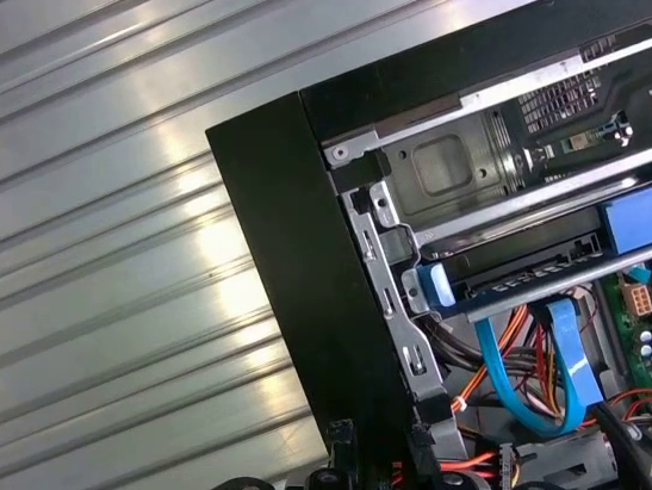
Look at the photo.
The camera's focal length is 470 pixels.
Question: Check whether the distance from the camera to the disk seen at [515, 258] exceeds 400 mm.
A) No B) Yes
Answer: A)

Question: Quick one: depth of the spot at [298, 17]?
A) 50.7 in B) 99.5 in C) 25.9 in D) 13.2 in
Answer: D)

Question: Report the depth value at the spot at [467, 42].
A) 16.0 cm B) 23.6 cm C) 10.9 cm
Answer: A)

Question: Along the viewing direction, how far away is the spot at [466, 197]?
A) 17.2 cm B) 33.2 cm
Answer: B)

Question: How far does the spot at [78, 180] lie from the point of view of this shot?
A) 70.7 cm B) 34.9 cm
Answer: B)

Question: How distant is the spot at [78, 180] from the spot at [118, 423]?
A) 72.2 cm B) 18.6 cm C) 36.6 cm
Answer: B)

